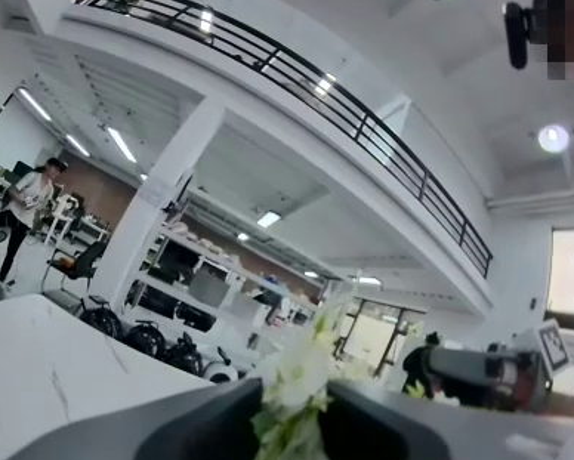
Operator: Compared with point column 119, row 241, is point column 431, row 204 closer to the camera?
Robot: No
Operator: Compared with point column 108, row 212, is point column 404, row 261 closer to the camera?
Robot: Yes
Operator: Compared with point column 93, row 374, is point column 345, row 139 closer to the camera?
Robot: No
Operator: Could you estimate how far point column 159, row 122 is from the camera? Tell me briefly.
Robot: Somewhere near 320 cm.
